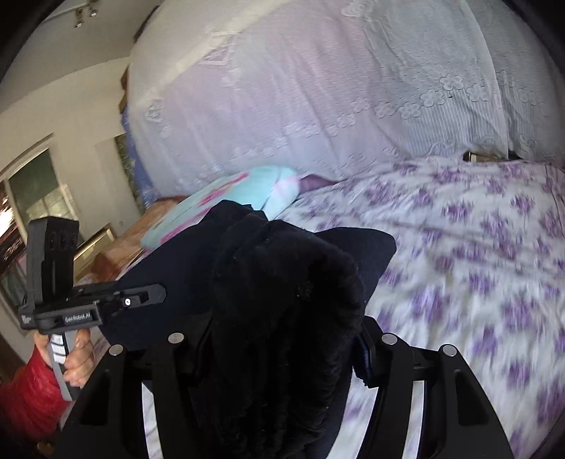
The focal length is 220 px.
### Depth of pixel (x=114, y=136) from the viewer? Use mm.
1245 millimeters.

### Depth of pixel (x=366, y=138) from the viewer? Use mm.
433 millimeters.

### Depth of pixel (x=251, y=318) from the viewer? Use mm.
77 millimeters.

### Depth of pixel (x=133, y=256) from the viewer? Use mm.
668 millimeters.

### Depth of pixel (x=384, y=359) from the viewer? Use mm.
66 millimeters.

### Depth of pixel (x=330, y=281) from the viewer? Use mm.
77 millimeters.

